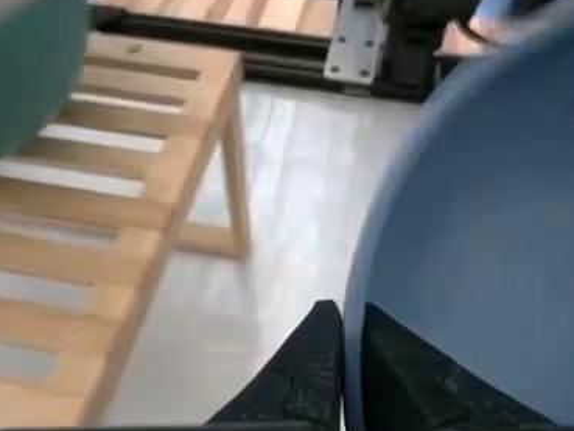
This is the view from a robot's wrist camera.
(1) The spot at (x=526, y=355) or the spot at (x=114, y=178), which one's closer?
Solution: The spot at (x=526, y=355)
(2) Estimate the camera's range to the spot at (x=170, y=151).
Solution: About 23.4cm
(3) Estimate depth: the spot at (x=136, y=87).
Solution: About 26.1cm
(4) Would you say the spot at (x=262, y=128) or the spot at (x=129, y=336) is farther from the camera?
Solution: The spot at (x=262, y=128)
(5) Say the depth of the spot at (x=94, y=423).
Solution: About 16.3cm
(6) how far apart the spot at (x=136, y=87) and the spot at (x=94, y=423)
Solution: About 16.6cm
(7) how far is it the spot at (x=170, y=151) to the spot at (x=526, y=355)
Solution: About 17.0cm
